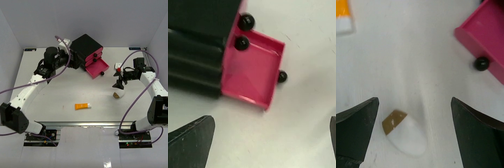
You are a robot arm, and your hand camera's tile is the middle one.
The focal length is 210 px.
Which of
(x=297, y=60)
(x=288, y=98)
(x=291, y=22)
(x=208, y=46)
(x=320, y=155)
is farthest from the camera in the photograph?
(x=291, y=22)

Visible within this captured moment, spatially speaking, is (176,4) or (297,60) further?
(297,60)

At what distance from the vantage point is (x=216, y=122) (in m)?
0.437

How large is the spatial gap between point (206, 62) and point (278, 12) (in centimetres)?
36.0

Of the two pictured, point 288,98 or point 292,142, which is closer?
point 292,142

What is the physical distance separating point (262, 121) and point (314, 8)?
15.58 inches

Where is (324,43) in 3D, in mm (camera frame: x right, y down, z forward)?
(203, -114, 582)

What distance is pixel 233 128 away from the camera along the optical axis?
436 millimetres

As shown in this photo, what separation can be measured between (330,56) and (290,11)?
0.176 meters

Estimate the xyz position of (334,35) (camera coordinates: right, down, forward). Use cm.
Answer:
(23.7, -14.2, 60.2)

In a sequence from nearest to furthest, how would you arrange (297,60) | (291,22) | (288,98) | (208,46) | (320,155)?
(208,46) → (320,155) → (288,98) → (297,60) → (291,22)

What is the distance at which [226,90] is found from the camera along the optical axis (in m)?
0.460

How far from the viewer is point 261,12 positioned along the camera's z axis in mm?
590

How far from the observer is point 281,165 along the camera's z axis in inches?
16.36

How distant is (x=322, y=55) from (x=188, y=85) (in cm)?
34.9

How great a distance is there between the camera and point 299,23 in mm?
599

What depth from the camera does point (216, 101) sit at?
1.496 feet

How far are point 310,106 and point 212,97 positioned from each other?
0.723 ft

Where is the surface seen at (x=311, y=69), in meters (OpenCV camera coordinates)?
(0.152, -0.036, 0.533)

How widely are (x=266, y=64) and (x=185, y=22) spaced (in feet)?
0.777

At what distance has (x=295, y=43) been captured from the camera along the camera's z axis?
22.22 inches

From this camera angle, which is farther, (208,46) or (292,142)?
(292,142)

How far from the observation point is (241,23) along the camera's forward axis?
356 mm
